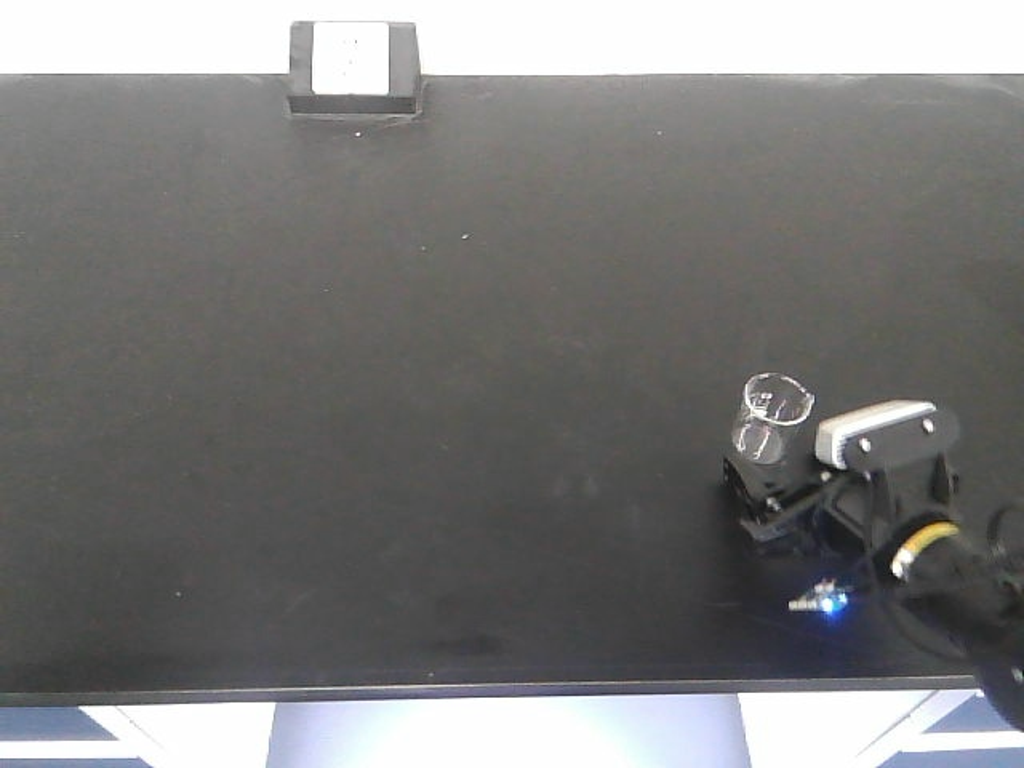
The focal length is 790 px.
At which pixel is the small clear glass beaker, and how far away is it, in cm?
(773, 404), 61.7 cm
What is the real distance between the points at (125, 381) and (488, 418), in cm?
31.1
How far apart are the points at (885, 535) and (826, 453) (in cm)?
6.2
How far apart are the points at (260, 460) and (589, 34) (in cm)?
66.3
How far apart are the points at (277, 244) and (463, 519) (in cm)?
37.8
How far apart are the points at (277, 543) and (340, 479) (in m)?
0.066
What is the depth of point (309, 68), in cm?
91.7
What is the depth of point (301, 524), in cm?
58.0
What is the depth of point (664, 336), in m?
0.700
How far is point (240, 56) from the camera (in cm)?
97.2
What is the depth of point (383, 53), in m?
0.919
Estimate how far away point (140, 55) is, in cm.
96.7
